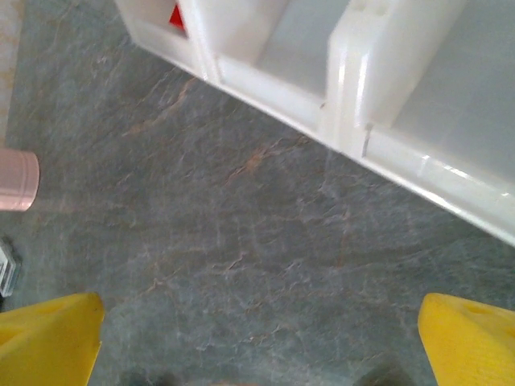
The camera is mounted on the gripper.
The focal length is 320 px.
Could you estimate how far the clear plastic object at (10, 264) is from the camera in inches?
approx. 18.1 inches
